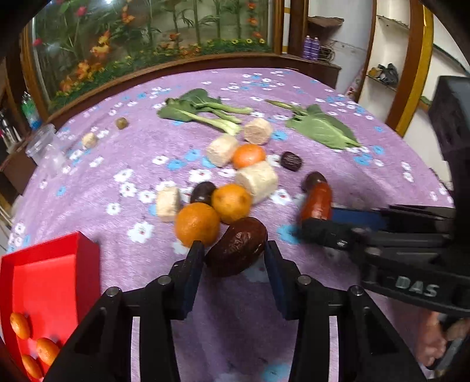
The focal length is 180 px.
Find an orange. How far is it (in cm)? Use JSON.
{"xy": [198, 222], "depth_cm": 12.6}
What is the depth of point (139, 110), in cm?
32.8
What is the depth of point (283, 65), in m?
1.102
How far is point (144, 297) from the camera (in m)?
0.061
